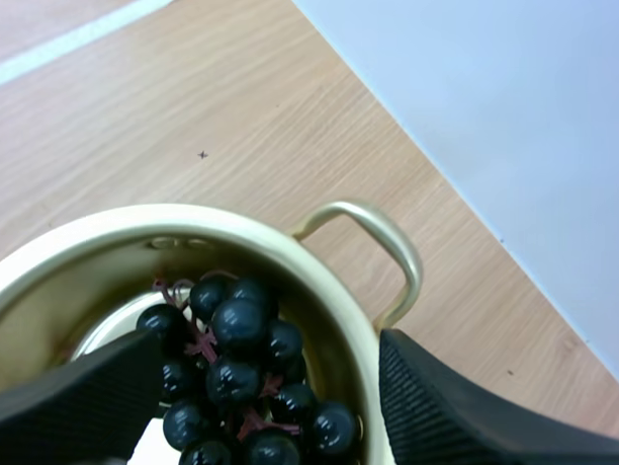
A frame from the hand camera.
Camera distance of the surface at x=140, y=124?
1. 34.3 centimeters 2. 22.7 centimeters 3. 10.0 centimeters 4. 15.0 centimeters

2. 22.7 centimeters

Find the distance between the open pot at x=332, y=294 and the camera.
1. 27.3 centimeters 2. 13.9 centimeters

2. 13.9 centimeters

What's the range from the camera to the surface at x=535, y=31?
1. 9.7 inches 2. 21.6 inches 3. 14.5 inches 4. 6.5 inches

4. 6.5 inches

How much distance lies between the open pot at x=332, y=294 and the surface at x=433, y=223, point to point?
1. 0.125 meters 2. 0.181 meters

1. 0.125 meters

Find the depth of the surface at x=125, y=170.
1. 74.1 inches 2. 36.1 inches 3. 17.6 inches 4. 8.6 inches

4. 8.6 inches

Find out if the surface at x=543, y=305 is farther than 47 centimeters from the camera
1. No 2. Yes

1. No

